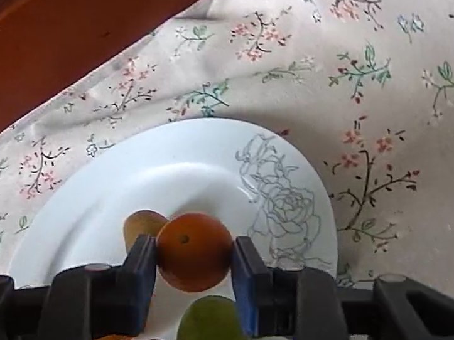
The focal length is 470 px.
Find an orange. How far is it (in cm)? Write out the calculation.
Location: (194, 243)
Edges: (194, 212), (194, 292)
Size in pixels = 292 - 212 = 80 px
Real size ≈ 2.5 cm
Distance = focal length · real size / size in pixels = 470 · 2.5 / 80 = 14.7 cm
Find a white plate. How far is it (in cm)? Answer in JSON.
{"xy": [236, 172], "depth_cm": 25.7}
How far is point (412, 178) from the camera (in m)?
0.210
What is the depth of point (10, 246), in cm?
31.9
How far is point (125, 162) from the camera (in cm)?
30.2
